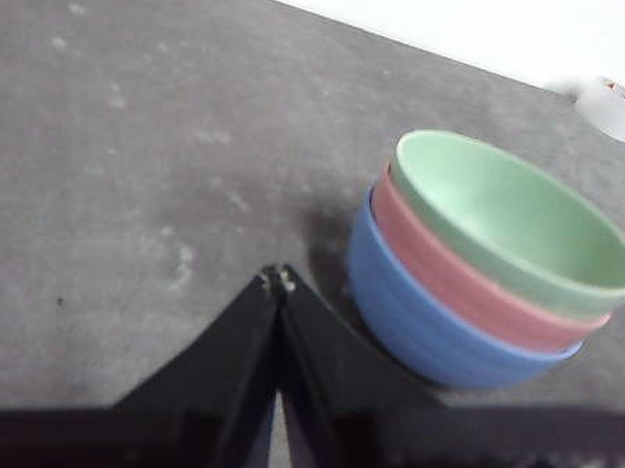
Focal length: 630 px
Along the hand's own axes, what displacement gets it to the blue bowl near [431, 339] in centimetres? right by 8.1, down by 13.4, forward by 16.5
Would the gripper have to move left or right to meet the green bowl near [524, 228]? right
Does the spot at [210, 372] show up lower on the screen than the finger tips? yes
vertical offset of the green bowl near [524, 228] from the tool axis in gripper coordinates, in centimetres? down by 12.3
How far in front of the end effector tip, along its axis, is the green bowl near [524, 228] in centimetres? 27.1
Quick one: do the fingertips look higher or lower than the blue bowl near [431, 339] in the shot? higher
